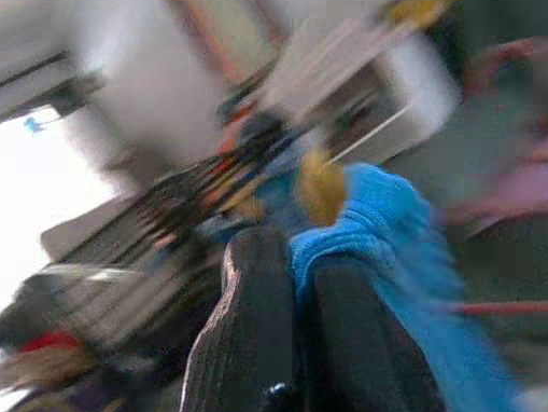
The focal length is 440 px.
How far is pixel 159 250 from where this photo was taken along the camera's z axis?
749mm

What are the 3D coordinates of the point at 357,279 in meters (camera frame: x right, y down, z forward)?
(0.015, 0.013, 0.076)

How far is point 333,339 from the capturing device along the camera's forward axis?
65mm

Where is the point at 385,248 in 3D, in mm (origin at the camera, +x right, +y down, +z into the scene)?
(26, 10, 101)

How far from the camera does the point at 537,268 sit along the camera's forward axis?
3.002ft

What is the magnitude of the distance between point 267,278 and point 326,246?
0.023 m

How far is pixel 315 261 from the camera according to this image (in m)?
0.088

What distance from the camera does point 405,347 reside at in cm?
6.5

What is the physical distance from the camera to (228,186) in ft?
2.789

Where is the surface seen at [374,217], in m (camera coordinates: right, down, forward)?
(0.025, 0.003, 0.111)

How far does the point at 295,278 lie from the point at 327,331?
1.7 centimetres

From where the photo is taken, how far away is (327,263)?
0.270ft

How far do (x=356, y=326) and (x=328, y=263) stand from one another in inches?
0.71

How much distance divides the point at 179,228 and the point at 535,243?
0.712m

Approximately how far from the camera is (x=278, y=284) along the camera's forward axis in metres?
0.073

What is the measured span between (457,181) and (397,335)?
0.993m

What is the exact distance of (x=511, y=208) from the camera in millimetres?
892
